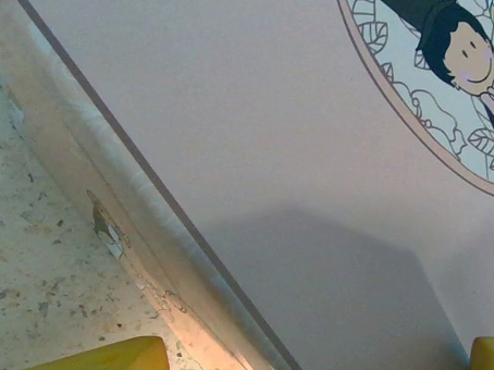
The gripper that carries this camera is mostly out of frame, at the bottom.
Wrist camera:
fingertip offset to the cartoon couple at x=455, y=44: right: 4 cm / up: 6 cm / forward: 6 cm
